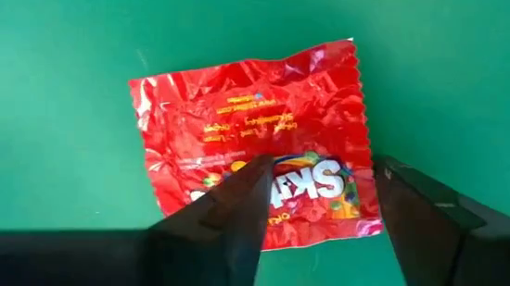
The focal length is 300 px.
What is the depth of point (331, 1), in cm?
9.1
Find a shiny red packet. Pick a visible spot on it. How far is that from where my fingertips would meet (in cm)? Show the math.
Where the fingertips would meet: at (324, 169), depth ~ 10.9 cm
Shiny red packet: at (227, 113), depth ~ 9.6 cm
Ahead = object depth - fingertip depth = 9.6 - 10.9 = -1.3 cm
Right of the fingertips ~ -3.2 cm
Down from the fingertips ~ -2.0 cm
Total distance = sqrt(ahead**2 + right**2 + down**2) = sqrt((-1.3)**2 + (-3.2)**2 + (-2.0)**2) = 4.0 cm
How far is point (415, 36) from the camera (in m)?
0.09
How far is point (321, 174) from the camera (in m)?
0.10
